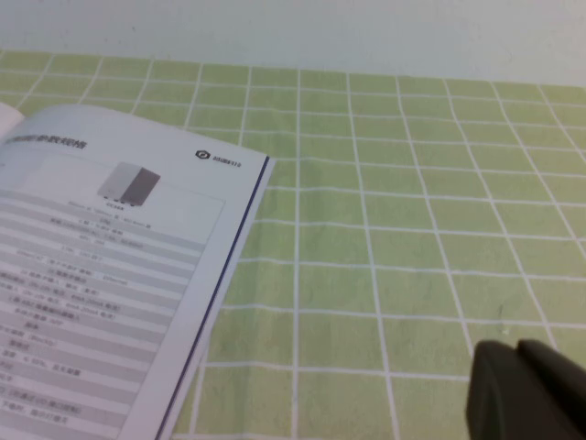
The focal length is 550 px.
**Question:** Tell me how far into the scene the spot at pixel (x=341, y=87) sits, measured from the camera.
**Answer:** It's 55.1 cm away.

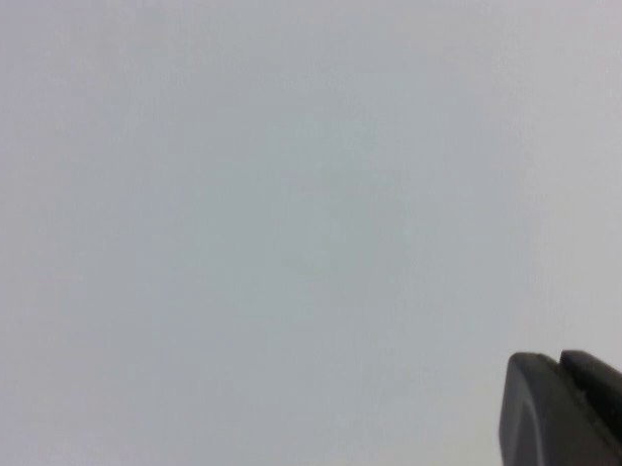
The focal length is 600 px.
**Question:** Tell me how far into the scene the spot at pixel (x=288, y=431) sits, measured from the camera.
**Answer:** It's 57.0 cm away.

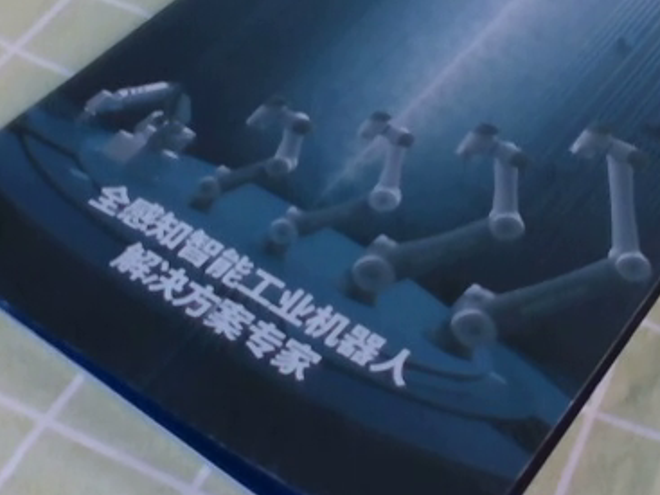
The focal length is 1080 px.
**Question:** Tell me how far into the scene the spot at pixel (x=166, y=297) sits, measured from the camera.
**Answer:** It's 33.6 cm away.

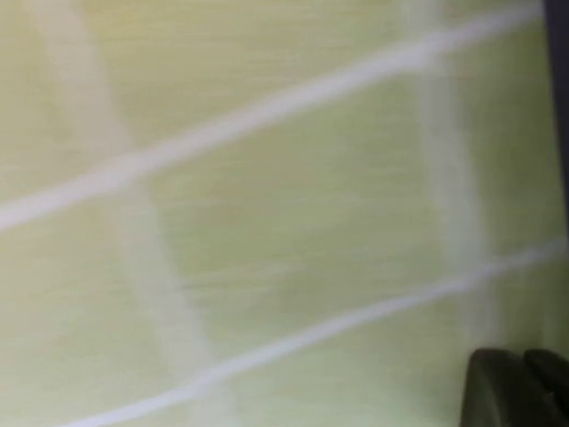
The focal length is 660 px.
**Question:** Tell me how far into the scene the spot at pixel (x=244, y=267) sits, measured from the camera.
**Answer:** It's 11.9 cm away.

